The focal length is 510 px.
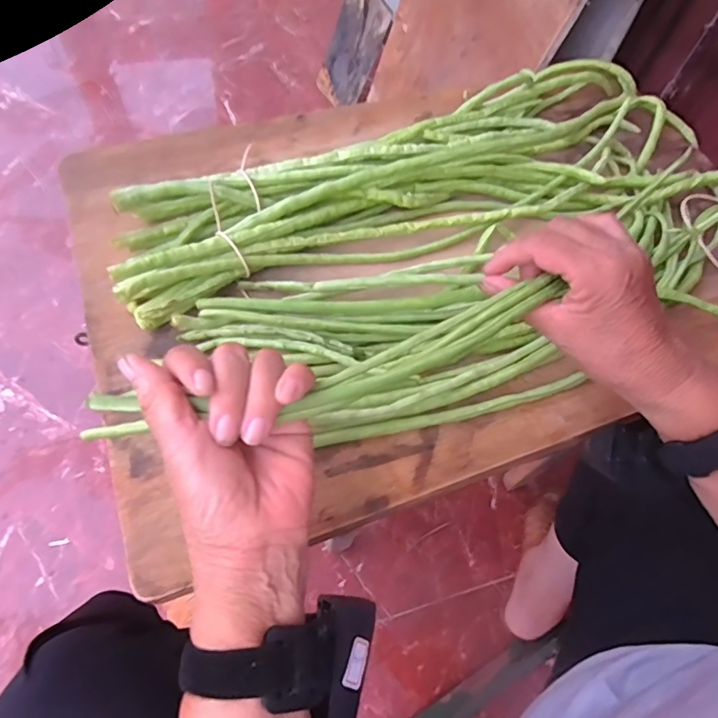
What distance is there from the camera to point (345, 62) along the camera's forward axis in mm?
1243

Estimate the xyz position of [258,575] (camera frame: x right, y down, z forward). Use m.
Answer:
(-0.048, 0.105, 0.245)

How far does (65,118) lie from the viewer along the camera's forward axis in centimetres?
115.5

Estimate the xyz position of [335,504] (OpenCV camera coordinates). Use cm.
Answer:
(-1.7, 10.2, 35.4)

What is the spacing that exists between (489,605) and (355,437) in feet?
1.81

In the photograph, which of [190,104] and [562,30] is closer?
[562,30]

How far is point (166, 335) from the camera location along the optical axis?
1.351ft

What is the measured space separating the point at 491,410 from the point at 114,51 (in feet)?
4.66

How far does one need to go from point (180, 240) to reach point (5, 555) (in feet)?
2.02

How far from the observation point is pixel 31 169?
3.548 feet

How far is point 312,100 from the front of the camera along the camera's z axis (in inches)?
50.92

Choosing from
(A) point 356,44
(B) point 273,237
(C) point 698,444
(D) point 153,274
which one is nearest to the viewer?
(C) point 698,444

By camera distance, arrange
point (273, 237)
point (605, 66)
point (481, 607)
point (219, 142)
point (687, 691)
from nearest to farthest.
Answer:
point (687, 691) < point (273, 237) < point (219, 142) < point (605, 66) < point (481, 607)

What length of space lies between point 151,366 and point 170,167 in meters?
0.32

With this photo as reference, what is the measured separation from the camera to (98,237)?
438 mm

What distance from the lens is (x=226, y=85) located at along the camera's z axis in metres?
1.28

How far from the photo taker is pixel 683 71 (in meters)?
0.66

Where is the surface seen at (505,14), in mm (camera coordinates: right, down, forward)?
(211, -495, 729)

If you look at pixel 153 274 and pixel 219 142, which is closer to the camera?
pixel 153 274

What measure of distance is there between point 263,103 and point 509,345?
1.14 metres

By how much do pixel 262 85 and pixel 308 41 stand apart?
8.45 inches

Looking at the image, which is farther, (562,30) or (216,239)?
(562,30)

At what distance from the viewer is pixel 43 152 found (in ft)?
3.63
